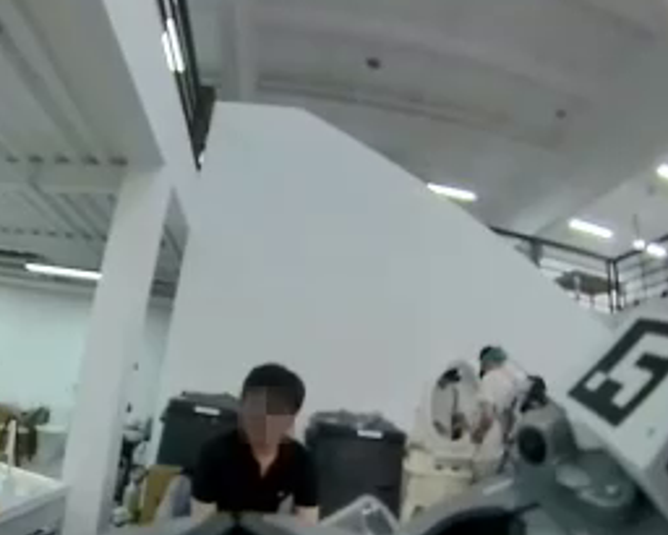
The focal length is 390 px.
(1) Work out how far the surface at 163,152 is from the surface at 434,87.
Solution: Estimated: 5.22 meters.
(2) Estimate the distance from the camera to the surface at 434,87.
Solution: Roughly 6.13 meters from the viewpoint.
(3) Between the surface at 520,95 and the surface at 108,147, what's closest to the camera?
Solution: Pretty sure it's the surface at 108,147.
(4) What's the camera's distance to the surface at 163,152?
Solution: 2.09 meters from the camera.
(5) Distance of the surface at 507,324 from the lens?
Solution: 3.43 meters.
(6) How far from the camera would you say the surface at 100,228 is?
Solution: Close to 3.60 meters.
